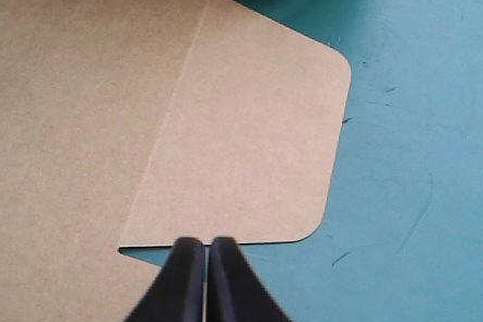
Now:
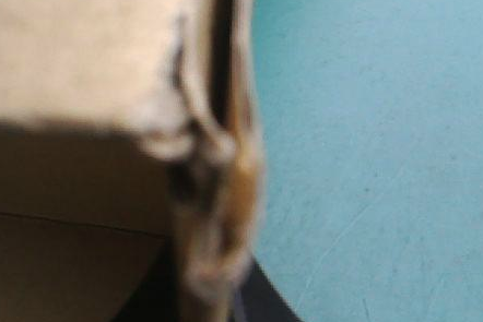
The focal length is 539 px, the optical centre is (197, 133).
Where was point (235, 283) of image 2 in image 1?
on the gripper
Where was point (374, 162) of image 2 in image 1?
out of view
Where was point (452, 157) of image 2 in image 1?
out of view
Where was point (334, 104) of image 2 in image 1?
out of view
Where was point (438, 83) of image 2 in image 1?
out of view
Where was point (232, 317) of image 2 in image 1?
on the gripper
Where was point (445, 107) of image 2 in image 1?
out of view
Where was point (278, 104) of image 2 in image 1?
out of view
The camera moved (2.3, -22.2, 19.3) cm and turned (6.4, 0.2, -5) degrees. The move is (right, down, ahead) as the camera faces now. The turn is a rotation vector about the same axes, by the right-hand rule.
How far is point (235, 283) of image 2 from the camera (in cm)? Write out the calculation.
Same point in image 1: it moves with the camera, so can't triangulate
Depth ≈ 9.8 cm
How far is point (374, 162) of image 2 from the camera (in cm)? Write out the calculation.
Same point in image 1: out of view, so can't triangulate
Depth ≈ 26.4 cm
